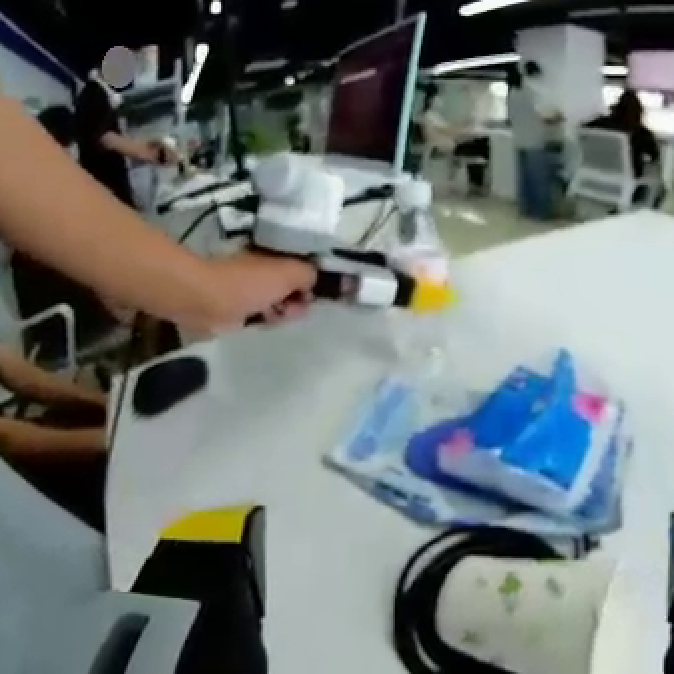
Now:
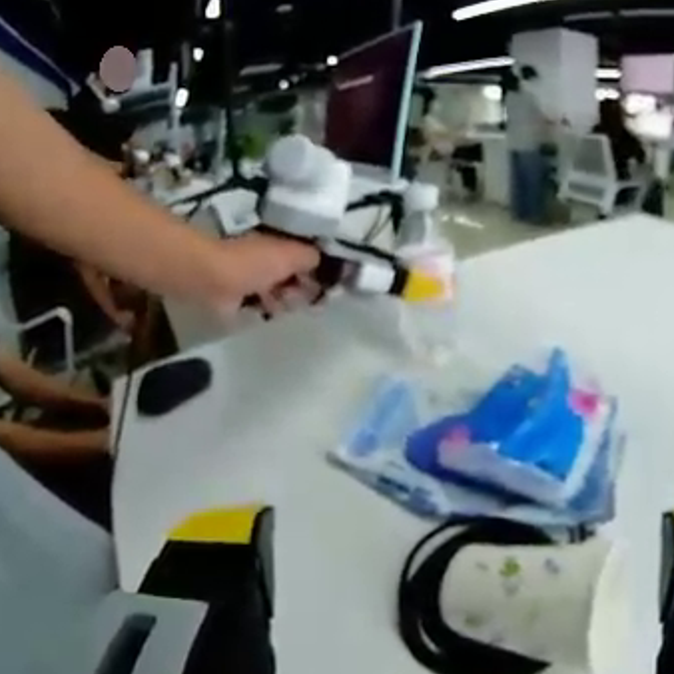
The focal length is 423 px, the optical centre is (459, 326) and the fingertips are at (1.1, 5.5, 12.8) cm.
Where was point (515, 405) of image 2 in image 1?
[519, 409]
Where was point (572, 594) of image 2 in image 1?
[575, 617]
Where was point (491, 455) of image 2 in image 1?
[493, 461]
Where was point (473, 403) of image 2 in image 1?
[476, 406]
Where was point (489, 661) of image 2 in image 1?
out of view
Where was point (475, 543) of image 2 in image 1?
[475, 555]
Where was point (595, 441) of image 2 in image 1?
[601, 447]
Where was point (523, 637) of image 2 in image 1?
[523, 658]
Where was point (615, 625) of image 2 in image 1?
[618, 646]
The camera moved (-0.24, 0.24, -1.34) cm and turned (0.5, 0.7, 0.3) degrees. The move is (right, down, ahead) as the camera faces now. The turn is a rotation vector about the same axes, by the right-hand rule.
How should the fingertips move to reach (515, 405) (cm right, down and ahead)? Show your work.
Match in image 1: (519, 409)
Lens distortion: small
Corrected for the turn = (519, 409) rotated by (-0.5, -0.7, -0.3) degrees = (514, 412)
Parallax in y = 412 - 405 = 7 px, too small to triangulate
Depth by eye: about 33.9 cm
Right of the camera = (x - centre x) * depth / focal length = (515 - 459) * 33.9 / 423 = 4.5 cm
Down from the camera = (y - centre y) * depth / focal length = (405 - 326) * 33.9 / 423 = 6.3 cm
Offset = (right, down, depth) - fingertips = (4.5, 6.3, 33.9) - (1.1, 5.5, 12.8) = (3.4, 0.8, 21.1) cm
Between the fingers? no
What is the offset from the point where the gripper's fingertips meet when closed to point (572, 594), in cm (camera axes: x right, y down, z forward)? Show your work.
Match in image 1: (575, 617)
Lens distortion: too large to triangulate
Depth by eye: about 14.3 cm
Right of the camera: about 4.6 cm
Down from the camera: about 10.9 cm
Offset = (right, down, depth) - fingertips = (4.6, 10.9, 14.3) - (1.1, 5.5, 12.8) = (3.5, 5.4, 1.5) cm
Between the fingers? no
